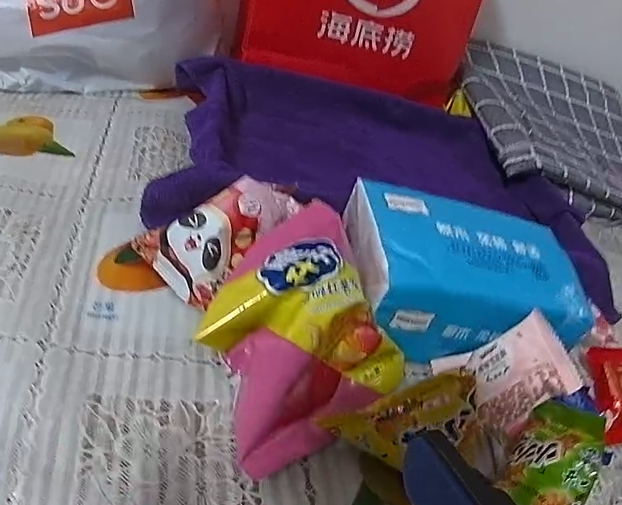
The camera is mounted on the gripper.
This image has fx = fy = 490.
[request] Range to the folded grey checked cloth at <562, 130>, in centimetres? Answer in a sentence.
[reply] The camera is separated from the folded grey checked cloth at <562, 130> by 54.6 centimetres.
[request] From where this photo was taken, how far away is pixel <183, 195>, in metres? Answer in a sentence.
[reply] Pixel <183, 195> appears at a camera distance of 0.279 metres.
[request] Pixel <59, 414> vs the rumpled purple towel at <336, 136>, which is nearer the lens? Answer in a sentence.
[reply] Depth-wise, of pixel <59, 414> and the rumpled purple towel at <336, 136>, the nearer is pixel <59, 414>.
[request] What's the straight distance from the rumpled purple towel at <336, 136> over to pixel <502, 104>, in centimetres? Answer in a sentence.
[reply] The distance of the rumpled purple towel at <336, 136> from pixel <502, 104> is about 20.7 centimetres.
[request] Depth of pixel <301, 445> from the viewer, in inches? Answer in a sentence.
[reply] Pixel <301, 445> is at a depth of 7.6 inches.
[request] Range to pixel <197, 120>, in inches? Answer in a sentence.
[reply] The z-distance from the camera to pixel <197, 120> is 13.8 inches.
